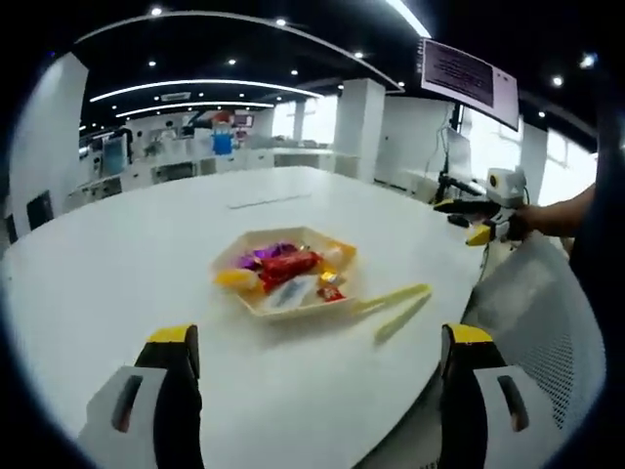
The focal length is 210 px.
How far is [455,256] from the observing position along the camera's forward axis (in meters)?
0.412

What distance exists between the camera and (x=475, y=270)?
364mm

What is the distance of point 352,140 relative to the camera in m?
4.185

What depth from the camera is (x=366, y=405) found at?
0.454 ft

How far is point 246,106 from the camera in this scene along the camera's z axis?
5320 millimetres

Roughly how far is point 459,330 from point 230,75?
5883 millimetres

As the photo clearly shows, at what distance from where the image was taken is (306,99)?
525.2 centimetres

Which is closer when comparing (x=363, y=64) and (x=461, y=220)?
(x=461, y=220)

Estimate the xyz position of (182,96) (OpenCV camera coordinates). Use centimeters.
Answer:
(-389.3, -402.1, 382.2)

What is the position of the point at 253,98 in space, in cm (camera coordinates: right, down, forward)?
(-209.3, -444.0, 522.5)

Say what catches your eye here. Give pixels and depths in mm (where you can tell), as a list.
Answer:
- shallow hexagonal tray (256, 305)
- screen (469, 78)
- broad white table (146, 254): 294 mm

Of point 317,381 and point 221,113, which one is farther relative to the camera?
point 221,113

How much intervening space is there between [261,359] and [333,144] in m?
5.010

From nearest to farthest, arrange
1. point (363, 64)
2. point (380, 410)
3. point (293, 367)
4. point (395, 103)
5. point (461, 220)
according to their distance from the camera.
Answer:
point (380, 410), point (293, 367), point (461, 220), point (363, 64), point (395, 103)

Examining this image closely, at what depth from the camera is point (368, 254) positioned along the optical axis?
38.8cm

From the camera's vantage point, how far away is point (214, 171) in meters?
2.144

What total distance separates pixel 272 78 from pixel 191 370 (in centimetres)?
598.4

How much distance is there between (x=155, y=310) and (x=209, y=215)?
13.24 inches
